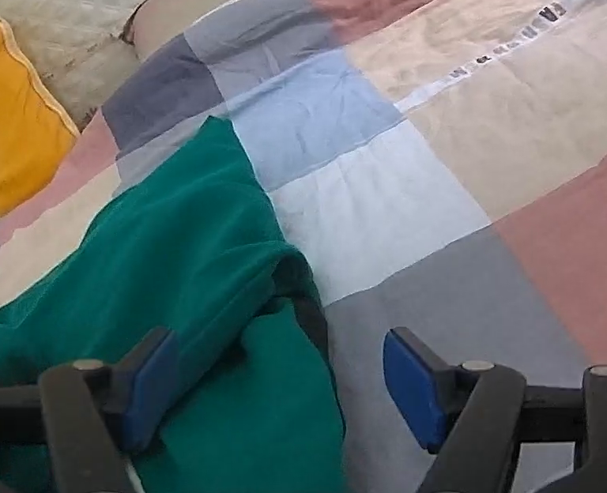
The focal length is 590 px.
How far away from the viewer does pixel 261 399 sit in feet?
0.92

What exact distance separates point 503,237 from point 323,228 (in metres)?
0.15

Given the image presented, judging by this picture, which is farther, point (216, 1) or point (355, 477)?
point (216, 1)

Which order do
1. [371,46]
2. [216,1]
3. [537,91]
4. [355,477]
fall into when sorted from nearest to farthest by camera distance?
[355,477] → [537,91] → [371,46] → [216,1]

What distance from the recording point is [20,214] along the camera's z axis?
802 mm

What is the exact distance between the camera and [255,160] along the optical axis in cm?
58.1

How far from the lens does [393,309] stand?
349 mm

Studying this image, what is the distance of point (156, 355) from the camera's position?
0.12 metres

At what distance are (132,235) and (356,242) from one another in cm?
16.0

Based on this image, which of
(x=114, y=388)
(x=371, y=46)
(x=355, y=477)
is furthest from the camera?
(x=371, y=46)

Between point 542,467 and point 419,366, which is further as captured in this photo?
point 542,467

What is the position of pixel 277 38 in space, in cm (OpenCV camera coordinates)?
(-3.2, -26.7, 71.7)

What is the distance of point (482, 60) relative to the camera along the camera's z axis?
53.0cm

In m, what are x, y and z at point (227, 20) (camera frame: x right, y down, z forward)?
(-0.101, -0.301, 0.733)

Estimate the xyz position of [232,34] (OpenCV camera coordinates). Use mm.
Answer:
(-92, -278, 728)

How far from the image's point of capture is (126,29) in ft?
3.22

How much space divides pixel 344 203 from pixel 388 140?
0.281ft

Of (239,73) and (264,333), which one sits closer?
(264,333)

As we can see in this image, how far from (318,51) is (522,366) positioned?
537mm

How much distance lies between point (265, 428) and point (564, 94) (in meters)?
0.34

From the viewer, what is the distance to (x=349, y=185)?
1.572ft

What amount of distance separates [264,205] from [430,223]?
0.12m

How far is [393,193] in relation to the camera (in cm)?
44.1
